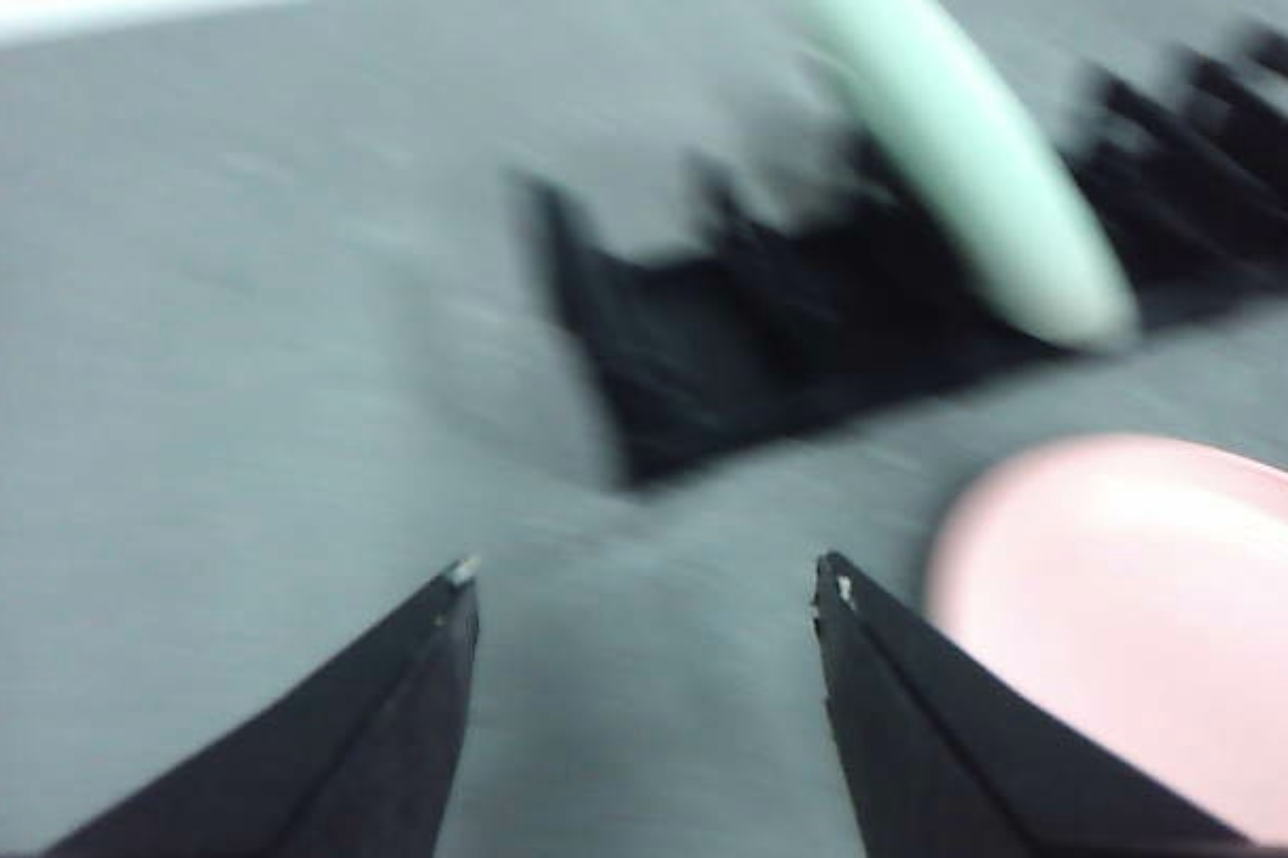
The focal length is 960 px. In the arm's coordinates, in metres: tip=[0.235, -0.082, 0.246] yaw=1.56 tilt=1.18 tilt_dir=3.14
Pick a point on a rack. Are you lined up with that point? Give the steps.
Rack: at (803, 335)
Where the gripper would land, going straight down: below the image
Gap right in the image ~ 0.062 m
Gap up in the image ~ 0.232 m
Image right, in the arm's axes = (cos(yaw), sin(yaw)) = (cos(1.56), sin(1.56)) = (0.011, 1.000)
Image up, in the arm's axes = (-sin(yaw), cos(yaw)) = (-1.000, 0.011)
Move = gap right * image right + gap up * image up = 0.062 * (0.011, 1.000) + 0.232 * (-1.000, 0.011) = (-0.231, 0.065) m
Goal = tip + move = (0.235, -0.082) + (-0.231, 0.065) = (0.004, -0.017) m
Distance to move = sqrt((-0.231)**2 + 0.065**2) = 0.240 m
Lined up (within 0.02 m)? 0.240 >= 0.02, so no
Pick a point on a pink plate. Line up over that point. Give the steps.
Pink plate: at (1142, 613)
Where the gripper would land, going straight down: below the image
Gap right in the image ~ 0.177 m
Gap up in the image ~ 0.125 m
Image right, in the arm's axes = (cos(yaw), sin(yaw)) = (cos(1.56), sin(1.56)) = (0.011, 1.000)
Image up, in the arm's axes = (-sin(yaw), cos(yaw)) = (-1.000, 0.011)
Move = gap right * image right + gap up * image up = 0.177 * (0.011, 1.000) + 0.125 * (-1.000, 0.011) = (-0.123, 0.178) m
Goal = tip + move = (0.235, -0.082) + (-0.123, 0.178) = (0.112, 0.096) m
Distance to move = sqrt((-0.123)**2 + 0.178**2) = 0.216 m
Already lined up (within 0.02 m)? 0.216 >= 0.02, so no
